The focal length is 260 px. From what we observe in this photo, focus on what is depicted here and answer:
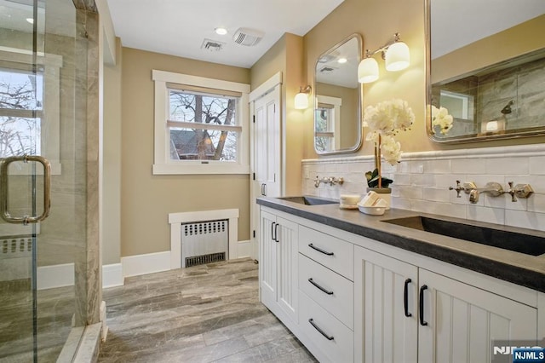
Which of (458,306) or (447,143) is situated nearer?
(458,306)

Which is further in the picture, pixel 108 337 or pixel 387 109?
pixel 108 337

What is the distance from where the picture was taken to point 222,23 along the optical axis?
259 cm

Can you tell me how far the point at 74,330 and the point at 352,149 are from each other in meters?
2.41

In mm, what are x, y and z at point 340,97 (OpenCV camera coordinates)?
(609, -754, 2369)

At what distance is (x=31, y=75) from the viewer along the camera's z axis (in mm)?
1475

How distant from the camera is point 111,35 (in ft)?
8.25

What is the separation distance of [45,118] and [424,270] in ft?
7.01

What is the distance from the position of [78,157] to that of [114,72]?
1.43 m

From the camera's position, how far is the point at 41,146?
5.06 ft

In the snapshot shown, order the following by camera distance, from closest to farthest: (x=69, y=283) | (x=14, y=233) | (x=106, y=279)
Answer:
(x=14, y=233) → (x=69, y=283) → (x=106, y=279)

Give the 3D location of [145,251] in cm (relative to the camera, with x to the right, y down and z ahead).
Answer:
(-152, 84, 315)

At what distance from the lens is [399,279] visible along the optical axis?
3.45ft

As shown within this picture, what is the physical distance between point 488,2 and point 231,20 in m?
2.03

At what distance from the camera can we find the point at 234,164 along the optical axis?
3654 millimetres

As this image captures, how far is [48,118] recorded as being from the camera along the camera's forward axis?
162 cm

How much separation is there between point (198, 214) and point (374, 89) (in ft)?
8.21

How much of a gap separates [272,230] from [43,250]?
1463 mm

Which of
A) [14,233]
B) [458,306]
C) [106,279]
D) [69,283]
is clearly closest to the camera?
[458,306]

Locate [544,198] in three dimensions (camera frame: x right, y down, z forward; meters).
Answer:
(1.15, 0.07, 1.11)

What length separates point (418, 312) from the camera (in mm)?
977

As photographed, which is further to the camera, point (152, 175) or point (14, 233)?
point (152, 175)

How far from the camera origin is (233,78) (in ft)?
11.9
